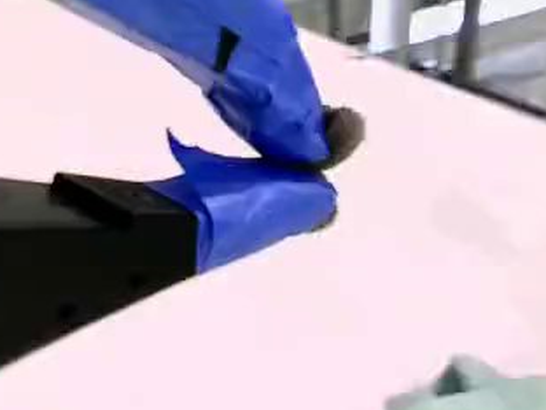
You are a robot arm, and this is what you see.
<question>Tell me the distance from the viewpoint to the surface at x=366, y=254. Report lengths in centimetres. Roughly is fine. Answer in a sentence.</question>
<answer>From where the picture was taken, the surface at x=366, y=254 is about 37 cm away.</answer>
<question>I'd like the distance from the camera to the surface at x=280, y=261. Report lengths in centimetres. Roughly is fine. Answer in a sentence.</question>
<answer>Seen from the camera, the surface at x=280, y=261 lies at a depth of 38 cm.</answer>
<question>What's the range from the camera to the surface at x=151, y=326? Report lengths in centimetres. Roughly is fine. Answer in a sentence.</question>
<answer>The distance between the lens and the surface at x=151, y=326 is 35 cm.</answer>
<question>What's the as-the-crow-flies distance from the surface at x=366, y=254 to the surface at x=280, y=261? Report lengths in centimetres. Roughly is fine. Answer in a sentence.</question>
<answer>The distance of the surface at x=366, y=254 from the surface at x=280, y=261 is about 4 cm.</answer>
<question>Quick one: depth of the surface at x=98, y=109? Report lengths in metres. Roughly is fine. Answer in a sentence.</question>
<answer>The range from the camera to the surface at x=98, y=109 is 0.55 m.</answer>
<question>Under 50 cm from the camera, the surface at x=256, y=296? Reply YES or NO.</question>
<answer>YES</answer>
